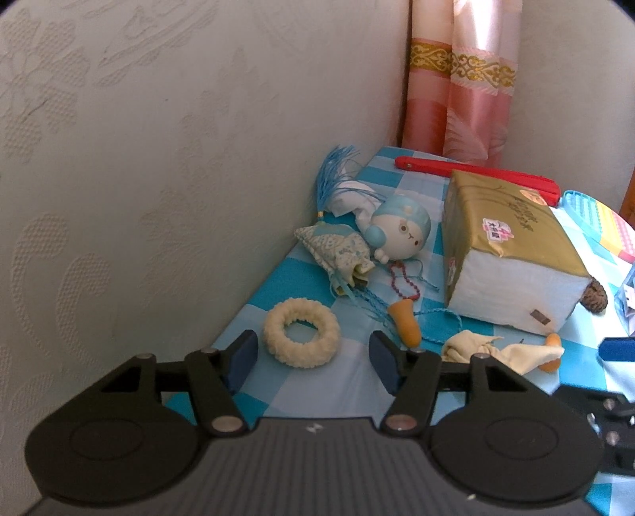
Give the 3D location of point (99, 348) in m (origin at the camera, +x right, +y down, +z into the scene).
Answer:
(-0.088, 0.033, 0.093)

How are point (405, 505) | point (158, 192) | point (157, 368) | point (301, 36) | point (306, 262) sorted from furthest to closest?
point (306, 262)
point (301, 36)
point (158, 192)
point (157, 368)
point (405, 505)

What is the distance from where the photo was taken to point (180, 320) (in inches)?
5.53

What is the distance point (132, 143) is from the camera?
86 mm

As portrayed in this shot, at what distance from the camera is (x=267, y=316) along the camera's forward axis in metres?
0.169

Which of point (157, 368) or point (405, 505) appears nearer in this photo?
point (405, 505)

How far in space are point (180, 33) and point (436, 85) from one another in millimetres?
572

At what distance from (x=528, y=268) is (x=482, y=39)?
467 millimetres

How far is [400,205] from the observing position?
0.208 meters

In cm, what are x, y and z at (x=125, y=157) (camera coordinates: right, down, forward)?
(-6.8, -3.9, 8.5)

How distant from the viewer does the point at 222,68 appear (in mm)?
110

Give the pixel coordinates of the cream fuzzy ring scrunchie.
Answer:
(301, 337)

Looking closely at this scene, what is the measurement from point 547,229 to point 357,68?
244 mm

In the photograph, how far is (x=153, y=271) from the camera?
11.6 cm

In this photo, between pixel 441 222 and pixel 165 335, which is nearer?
pixel 165 335

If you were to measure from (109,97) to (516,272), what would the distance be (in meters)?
0.211

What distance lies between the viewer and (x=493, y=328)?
0.173m

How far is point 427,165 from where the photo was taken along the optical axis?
382 millimetres
